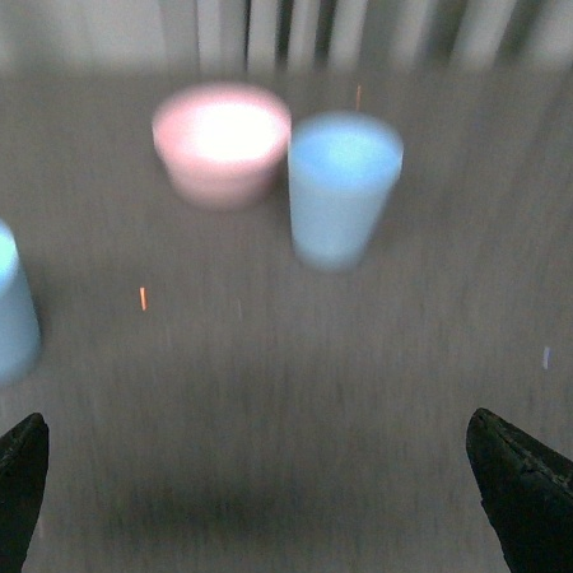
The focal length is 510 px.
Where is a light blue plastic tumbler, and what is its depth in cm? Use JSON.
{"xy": [345, 155], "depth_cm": 37.8}
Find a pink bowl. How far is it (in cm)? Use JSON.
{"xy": [220, 134], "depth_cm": 48.5}
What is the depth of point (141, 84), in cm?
58.5
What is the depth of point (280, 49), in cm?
61.1
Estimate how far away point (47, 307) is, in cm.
36.7
